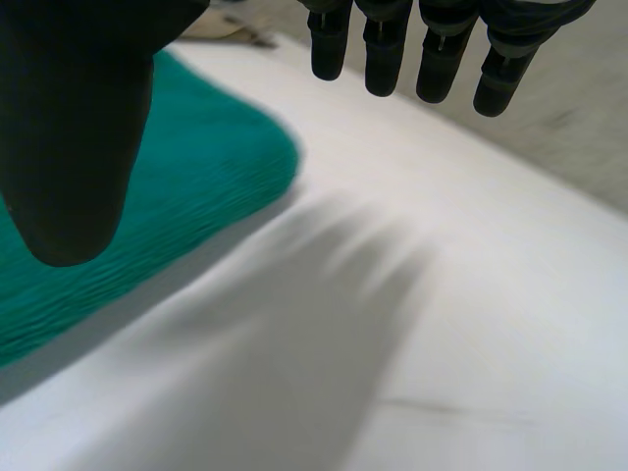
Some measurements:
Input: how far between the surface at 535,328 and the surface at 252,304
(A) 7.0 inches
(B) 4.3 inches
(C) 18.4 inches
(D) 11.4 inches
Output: (A)
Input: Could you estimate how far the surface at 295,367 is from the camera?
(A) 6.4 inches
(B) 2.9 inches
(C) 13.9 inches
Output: (A)
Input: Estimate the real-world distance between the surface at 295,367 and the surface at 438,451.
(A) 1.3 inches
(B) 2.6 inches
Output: (B)
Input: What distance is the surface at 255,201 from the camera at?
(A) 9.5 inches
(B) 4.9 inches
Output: (A)
